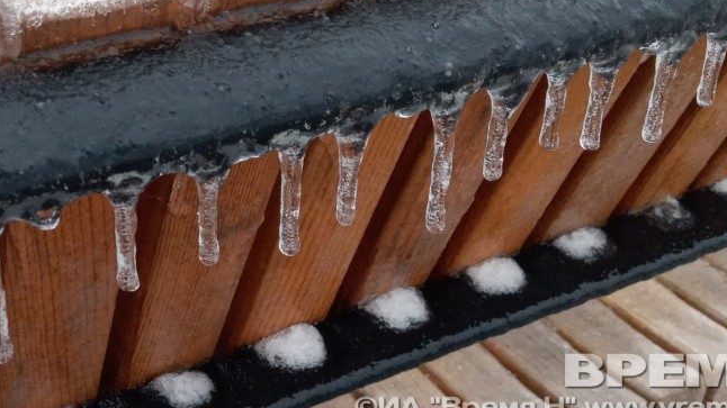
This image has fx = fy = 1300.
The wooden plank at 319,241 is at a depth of 47.2 cm.
